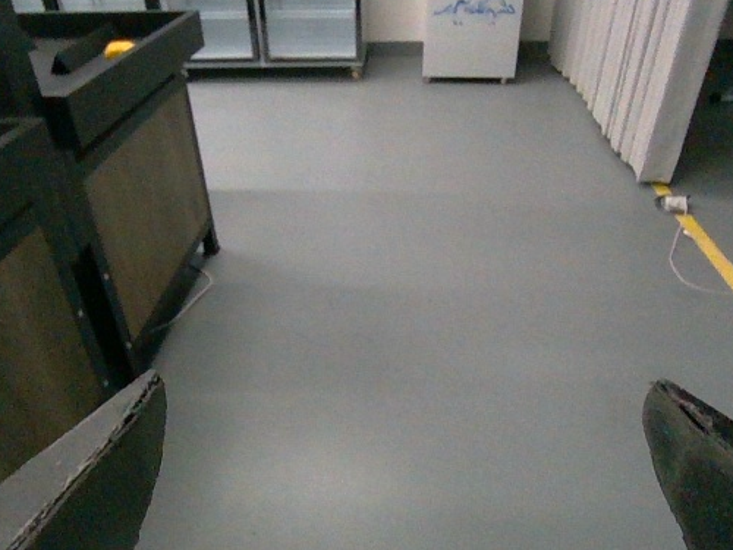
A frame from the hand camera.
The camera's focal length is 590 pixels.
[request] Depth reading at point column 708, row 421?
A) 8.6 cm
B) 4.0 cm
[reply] A
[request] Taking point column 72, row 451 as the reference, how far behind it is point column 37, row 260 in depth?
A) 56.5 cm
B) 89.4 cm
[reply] B
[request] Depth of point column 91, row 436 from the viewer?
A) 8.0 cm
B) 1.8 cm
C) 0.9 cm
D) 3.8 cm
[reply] A
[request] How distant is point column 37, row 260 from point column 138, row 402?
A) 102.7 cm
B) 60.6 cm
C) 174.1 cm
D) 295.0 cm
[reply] A
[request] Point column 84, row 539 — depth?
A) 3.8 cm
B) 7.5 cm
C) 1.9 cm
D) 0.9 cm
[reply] B
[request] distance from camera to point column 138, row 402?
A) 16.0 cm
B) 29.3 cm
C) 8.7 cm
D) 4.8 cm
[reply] C
